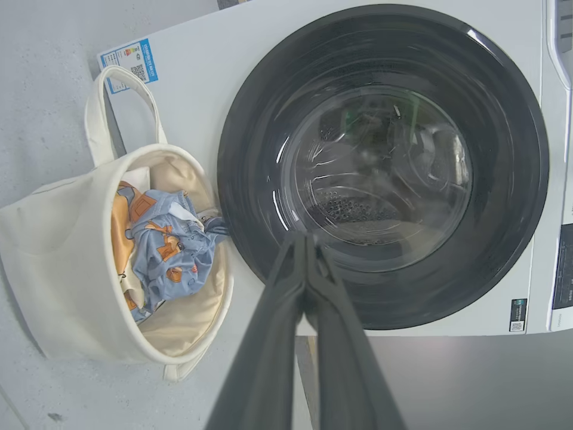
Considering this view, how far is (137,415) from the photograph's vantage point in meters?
0.59

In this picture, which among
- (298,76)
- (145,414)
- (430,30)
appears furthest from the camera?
(145,414)

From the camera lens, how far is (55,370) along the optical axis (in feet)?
1.53

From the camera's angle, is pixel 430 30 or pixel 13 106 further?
pixel 13 106

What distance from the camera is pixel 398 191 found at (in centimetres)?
47.7

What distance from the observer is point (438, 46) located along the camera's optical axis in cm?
35.6

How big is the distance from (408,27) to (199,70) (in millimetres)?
329

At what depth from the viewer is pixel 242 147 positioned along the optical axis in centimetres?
47.6

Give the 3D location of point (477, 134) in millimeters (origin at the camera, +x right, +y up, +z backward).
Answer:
(268, 112, -383)

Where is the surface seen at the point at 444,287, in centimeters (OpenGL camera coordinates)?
(25.4, -11.8, -45.4)

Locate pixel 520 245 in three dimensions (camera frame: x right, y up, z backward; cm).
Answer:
(33.8, -4.4, -39.1)

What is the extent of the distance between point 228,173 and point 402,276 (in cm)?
33.6

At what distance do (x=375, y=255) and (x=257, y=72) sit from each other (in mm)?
354

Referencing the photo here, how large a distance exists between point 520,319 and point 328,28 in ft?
1.86

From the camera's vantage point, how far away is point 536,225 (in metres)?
0.38

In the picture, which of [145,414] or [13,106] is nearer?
[13,106]

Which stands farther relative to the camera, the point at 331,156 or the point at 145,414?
the point at 145,414

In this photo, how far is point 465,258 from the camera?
17.12 inches

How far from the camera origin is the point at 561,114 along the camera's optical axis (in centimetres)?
35.9

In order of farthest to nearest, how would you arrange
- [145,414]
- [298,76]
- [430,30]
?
[145,414], [298,76], [430,30]

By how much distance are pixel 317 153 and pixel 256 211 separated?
0.14m

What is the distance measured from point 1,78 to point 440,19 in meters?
0.61

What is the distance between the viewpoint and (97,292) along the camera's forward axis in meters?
0.35
